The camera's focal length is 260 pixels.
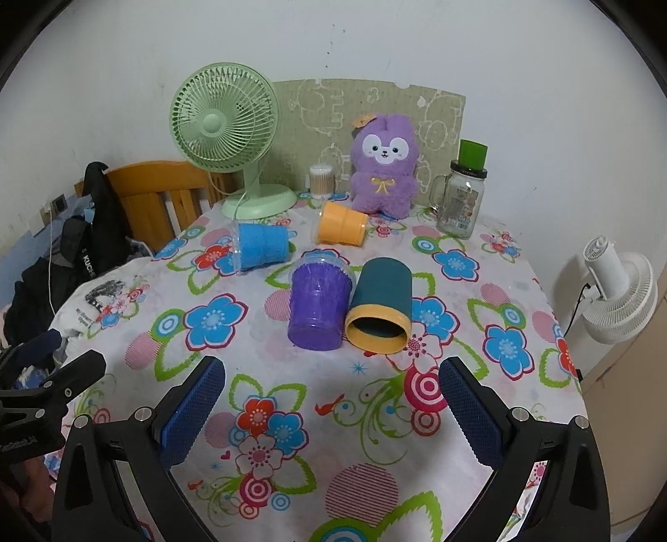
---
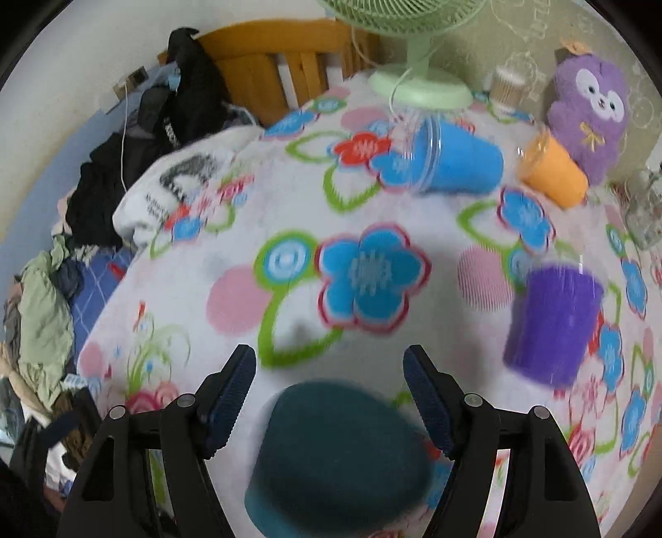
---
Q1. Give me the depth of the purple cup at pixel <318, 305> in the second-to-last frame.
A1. 247 millimetres.

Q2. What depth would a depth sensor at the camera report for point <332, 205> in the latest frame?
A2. 221 millimetres.

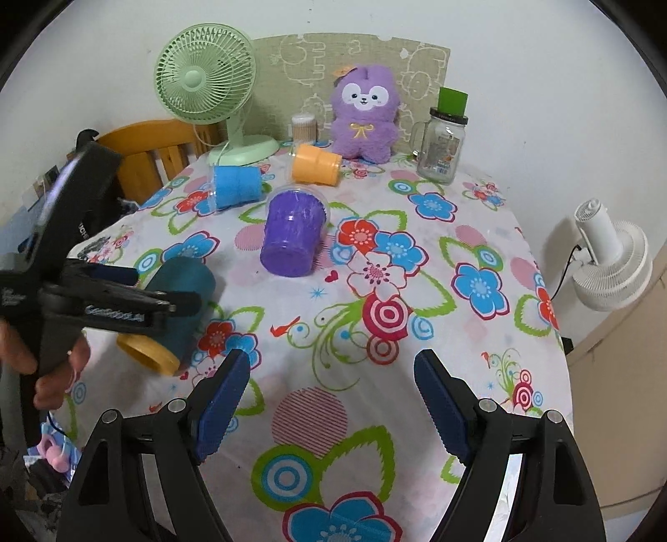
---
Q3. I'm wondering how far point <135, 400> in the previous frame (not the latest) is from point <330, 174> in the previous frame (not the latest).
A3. 292 millimetres.

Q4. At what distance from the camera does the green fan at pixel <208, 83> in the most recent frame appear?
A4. 302 millimetres.

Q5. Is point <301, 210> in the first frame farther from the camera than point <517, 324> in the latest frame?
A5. Yes.

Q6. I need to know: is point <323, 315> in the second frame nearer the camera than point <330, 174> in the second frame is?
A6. Yes.

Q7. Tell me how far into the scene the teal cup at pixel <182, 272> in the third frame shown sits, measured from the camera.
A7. 215 millimetres.

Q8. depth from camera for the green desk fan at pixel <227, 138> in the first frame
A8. 359 millimetres.

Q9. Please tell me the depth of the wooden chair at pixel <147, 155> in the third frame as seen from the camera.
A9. 616 millimetres.

